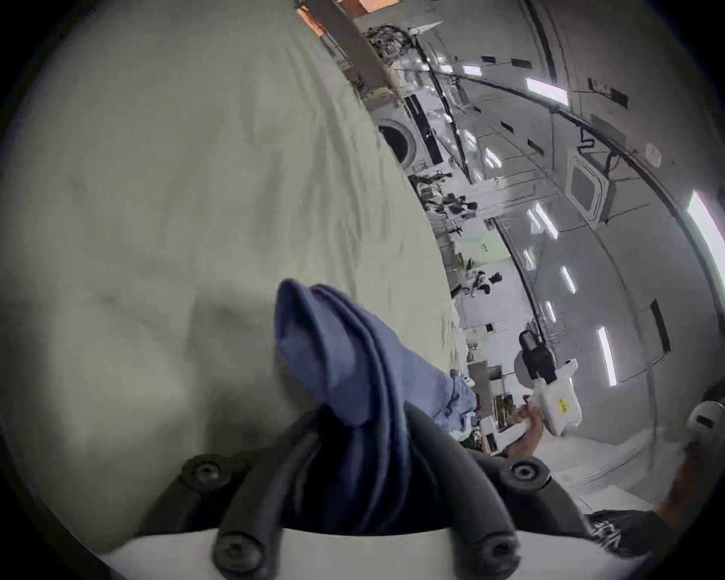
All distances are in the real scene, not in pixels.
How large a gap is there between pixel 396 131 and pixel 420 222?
3.047ft

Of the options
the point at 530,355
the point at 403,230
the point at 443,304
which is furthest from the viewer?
the point at 443,304

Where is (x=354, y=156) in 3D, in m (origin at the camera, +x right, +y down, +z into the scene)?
(-0.013, -0.208, 0.293)

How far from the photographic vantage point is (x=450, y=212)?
4.315 meters

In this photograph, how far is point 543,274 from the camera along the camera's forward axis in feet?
20.376

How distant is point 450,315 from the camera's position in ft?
2.881

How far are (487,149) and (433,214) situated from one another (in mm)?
5182

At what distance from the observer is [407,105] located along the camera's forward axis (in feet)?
3.345

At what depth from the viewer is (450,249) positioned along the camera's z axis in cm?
493.0

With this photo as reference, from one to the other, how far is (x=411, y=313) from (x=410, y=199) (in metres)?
0.518

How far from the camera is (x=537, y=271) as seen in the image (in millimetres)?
6475

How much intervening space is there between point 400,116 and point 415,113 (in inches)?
3.98

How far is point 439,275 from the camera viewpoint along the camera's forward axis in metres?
0.891

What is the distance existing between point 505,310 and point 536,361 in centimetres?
534.7

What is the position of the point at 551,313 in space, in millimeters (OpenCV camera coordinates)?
(6950, 829, 5912)

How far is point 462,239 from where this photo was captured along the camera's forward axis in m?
5.464

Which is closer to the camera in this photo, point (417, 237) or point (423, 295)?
point (423, 295)

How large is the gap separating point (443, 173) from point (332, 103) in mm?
7192

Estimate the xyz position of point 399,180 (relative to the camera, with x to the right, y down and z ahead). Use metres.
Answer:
(0.117, -0.354, 0.626)

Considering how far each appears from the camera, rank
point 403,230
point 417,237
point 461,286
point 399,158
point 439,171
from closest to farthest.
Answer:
point 403,230, point 417,237, point 399,158, point 461,286, point 439,171

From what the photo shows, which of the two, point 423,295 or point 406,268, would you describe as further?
point 423,295

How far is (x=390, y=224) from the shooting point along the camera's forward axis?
377 millimetres

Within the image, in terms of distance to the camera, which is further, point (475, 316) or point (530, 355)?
point (475, 316)
